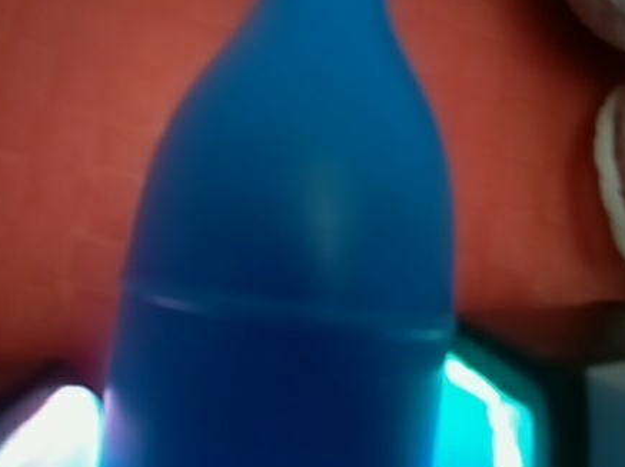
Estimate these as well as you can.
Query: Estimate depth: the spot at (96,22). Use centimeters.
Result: 7.2cm.
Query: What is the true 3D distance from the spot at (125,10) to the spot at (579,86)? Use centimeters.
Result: 8.4cm.
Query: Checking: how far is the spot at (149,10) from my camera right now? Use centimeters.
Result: 7.4cm.
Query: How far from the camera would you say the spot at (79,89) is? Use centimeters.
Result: 7.2cm.
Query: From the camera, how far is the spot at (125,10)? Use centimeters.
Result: 7.3cm.
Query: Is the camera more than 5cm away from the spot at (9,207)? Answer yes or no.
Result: Yes.
